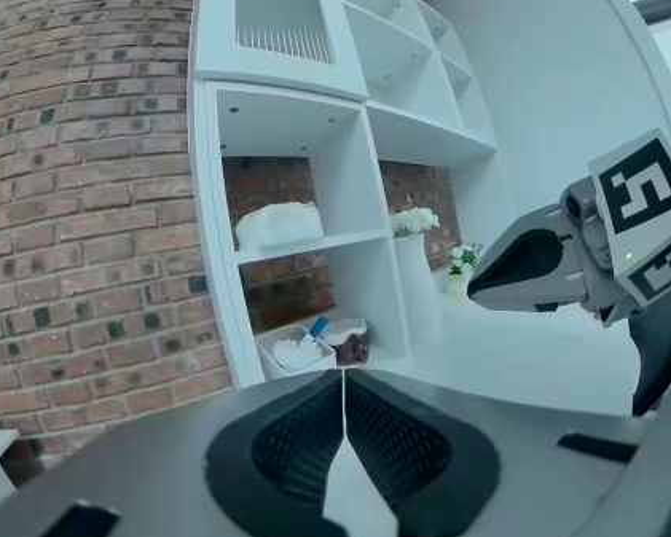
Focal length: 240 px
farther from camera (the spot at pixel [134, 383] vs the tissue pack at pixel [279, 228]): The spot at pixel [134, 383]
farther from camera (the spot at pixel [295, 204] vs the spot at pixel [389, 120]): The spot at pixel [389, 120]
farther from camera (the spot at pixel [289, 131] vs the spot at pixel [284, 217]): The spot at pixel [289, 131]
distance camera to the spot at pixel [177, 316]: 19.5 inches
